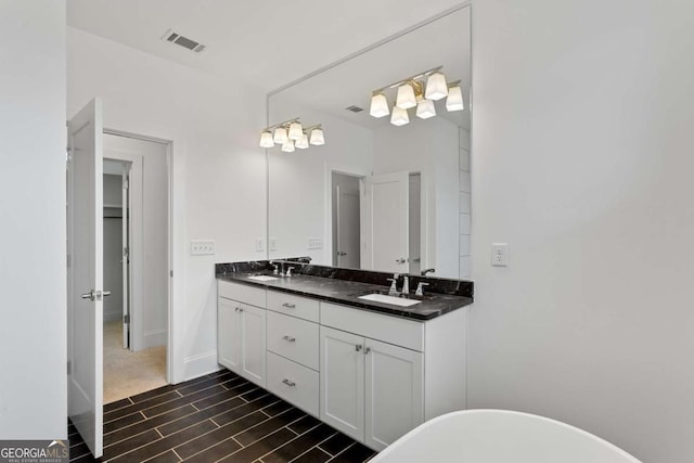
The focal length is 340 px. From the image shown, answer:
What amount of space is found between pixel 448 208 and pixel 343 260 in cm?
103

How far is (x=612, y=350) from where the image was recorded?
5.32 ft

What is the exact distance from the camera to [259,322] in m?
2.64

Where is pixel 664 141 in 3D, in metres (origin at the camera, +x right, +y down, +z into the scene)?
(1.38, -0.39, 1.50)

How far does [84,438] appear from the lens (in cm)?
204

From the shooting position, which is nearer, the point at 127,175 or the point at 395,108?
the point at 395,108

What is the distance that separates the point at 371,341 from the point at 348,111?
1.88 m

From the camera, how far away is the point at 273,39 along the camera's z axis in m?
2.53

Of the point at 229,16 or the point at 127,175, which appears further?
the point at 127,175

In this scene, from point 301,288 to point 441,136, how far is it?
138cm

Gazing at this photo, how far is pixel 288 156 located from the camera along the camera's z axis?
334 cm

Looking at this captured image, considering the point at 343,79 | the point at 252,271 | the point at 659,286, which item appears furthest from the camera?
the point at 252,271

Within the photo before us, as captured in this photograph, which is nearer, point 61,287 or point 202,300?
point 61,287

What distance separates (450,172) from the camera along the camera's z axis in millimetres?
2199

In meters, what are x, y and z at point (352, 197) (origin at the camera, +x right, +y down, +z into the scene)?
(0.05, -0.28, 2.84)

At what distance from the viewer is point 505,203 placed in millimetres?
1931

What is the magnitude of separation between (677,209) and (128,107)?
11.1 feet

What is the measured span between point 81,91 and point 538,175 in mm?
3001

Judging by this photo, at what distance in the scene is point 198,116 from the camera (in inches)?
118

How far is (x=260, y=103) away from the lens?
11.3 feet

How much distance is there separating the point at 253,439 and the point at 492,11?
287 cm

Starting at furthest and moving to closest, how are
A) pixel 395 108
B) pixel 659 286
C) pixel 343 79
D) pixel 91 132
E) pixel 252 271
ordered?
pixel 252 271 > pixel 343 79 > pixel 395 108 > pixel 91 132 > pixel 659 286

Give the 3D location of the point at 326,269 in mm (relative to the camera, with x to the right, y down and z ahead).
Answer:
(-174, 329, 2990)
